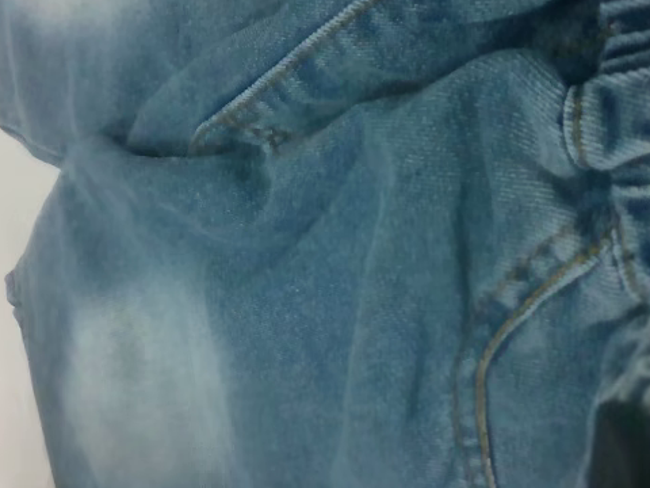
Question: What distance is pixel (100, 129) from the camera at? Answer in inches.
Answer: 14.9

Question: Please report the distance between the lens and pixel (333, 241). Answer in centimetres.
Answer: 26.3

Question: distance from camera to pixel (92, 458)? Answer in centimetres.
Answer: 38.7

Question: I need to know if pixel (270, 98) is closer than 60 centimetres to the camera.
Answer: yes

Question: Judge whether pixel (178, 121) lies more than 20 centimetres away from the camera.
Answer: yes

